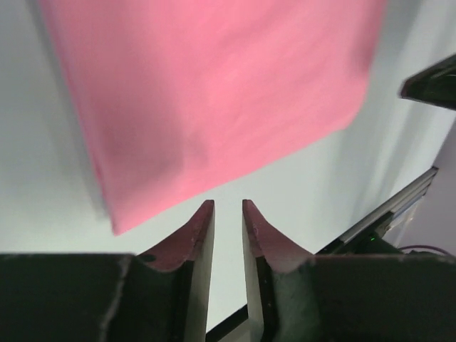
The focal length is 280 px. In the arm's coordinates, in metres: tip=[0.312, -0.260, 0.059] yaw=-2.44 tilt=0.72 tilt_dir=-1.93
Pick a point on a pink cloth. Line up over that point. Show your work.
Pink cloth: pixel (195, 92)
Spot straight below the gripper: (184, 172)
Error right in the picture ~ 0.011 m
Error up in the picture ~ 0.049 m
Picture right, in the arm's axes = (cos(yaw), sin(yaw)) = (cos(-2.44), sin(-2.44)) = (-0.764, -0.645)
Picture up, in the arm's axes = (-sin(yaw), cos(yaw)) = (0.645, -0.764)
Move = error right * picture right + error up * picture up = 0.011 * (-0.764, -0.645) + 0.049 * (0.645, -0.764) = (0.023, -0.045) m
Goal = tip + move = (0.312, -0.260) + (0.023, -0.045) = (0.335, -0.305) m
Length of the move = sqrt(0.023**2 + (-0.045)**2) = 0.051 m
Lined up before the move (within 0.02 m)? 0.051 >= 0.02, so no
